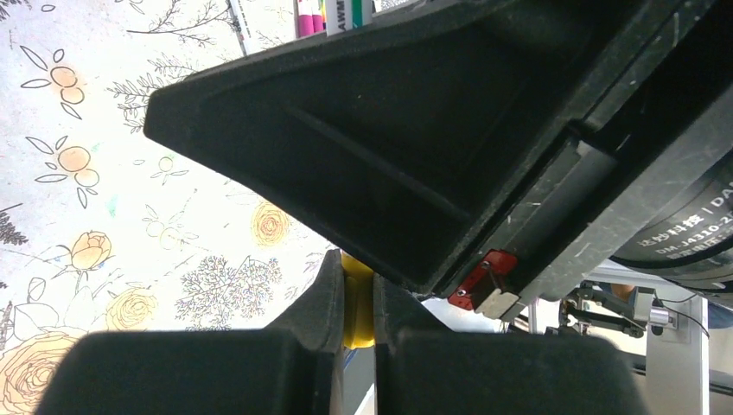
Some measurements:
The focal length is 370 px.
the point at <710, 57> depth estimate ... 2.4 in.
the point at <513, 35> distance from lens ... 2.6 in.
viewer distance to the point at <54, 75> ... 6.4 in.
the point at <360, 54> depth ... 2.9 in.
lens-to-point at <615, 15> distance ... 2.4 in.
the point at <691, 129> or the point at <395, 270> farther away ... The point at <395, 270>.
dist the point at <54, 75> to the point at <360, 54> ... 6.6 in.
d(the point at <615, 15>, the point at <710, 57>) ... 0.7 in.
